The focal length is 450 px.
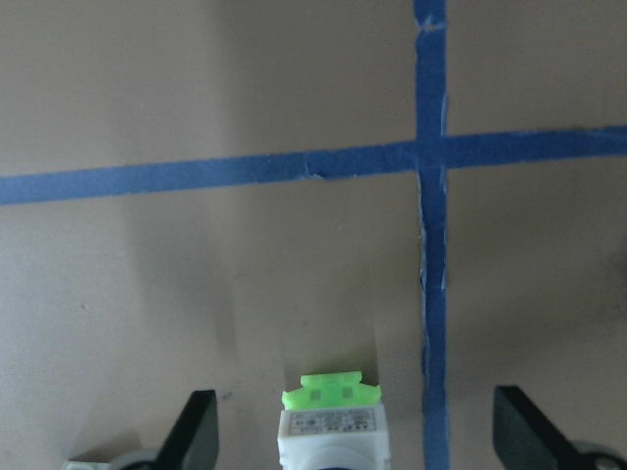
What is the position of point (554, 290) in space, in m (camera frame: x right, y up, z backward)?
(0.088, -0.022, -0.169)

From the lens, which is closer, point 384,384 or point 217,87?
point 217,87

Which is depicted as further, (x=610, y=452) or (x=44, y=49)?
(x=610, y=452)

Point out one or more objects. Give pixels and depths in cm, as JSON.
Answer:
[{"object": "button", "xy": [330, 421], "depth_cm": 15.3}]

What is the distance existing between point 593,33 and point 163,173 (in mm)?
148

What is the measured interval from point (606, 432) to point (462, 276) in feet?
0.319

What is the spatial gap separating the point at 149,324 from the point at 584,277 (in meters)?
0.164

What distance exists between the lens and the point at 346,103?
0.149m

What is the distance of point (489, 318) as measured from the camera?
172 mm

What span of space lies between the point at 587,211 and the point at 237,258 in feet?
0.413

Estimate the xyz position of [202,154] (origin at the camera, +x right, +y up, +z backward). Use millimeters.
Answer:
(-40, 27, -155)

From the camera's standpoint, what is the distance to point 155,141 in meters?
0.153

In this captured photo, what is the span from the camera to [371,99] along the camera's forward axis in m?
0.149

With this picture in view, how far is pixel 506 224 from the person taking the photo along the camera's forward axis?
161 millimetres

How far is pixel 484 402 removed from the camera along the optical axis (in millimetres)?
183

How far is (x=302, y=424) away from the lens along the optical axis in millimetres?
152

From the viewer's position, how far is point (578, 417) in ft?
0.609

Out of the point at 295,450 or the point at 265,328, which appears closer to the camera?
the point at 295,450
